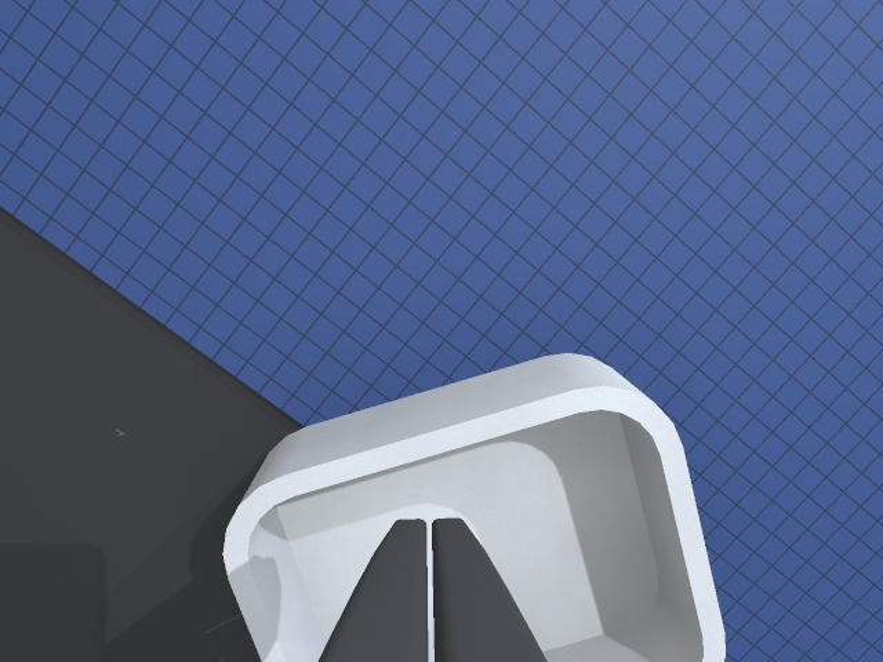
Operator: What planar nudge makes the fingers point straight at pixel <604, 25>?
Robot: 5.1 cm to the right, 9.9 cm up
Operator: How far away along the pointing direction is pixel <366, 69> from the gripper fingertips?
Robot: 10.1 cm
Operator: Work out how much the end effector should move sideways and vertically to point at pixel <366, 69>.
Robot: 1.7 cm to the left, 8.7 cm up
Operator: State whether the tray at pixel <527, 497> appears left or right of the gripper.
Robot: right
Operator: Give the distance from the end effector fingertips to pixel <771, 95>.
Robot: 16.6 cm
